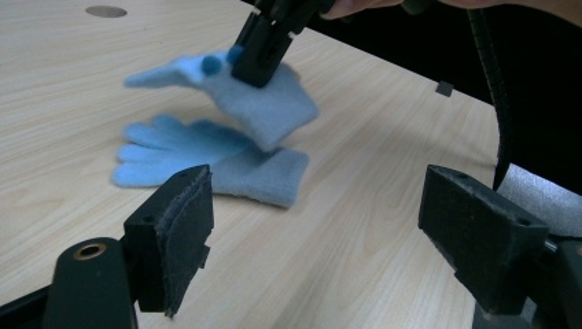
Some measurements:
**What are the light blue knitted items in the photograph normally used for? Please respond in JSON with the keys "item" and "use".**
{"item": "gloves", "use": "keeping the hands warm"}

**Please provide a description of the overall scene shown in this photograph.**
A pair of light blue gloves is on a pale wooden surface, with one glove lying flat and the other held above it by a black gripping device. Part of a hand is visible at the top of the photograph. The dark jaws of another gripper appear in the foreground on the left and right.

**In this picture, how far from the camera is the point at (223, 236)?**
The camera is 7.2 inches from the point at (223, 236).

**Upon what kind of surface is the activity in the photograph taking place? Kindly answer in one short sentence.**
It is taking place on a pale surface with a wood grain.

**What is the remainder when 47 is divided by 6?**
The remainder is 5.

